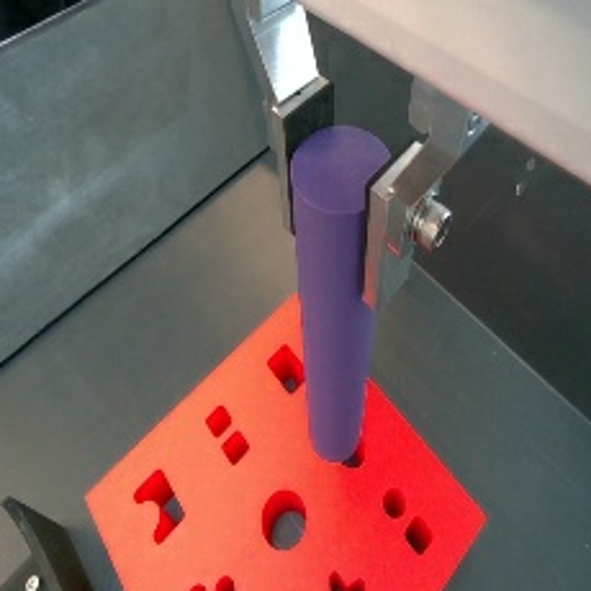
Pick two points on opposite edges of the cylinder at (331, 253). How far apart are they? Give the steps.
Actual size ≈ 14.2 cm
Edge pixels: (314, 449), (343, 127)
Apparent size = √((343 − 314)² + (449 − 127)²) = 323 px
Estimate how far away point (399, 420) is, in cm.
34.8
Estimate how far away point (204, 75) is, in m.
0.516
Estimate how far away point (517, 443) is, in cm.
38.8
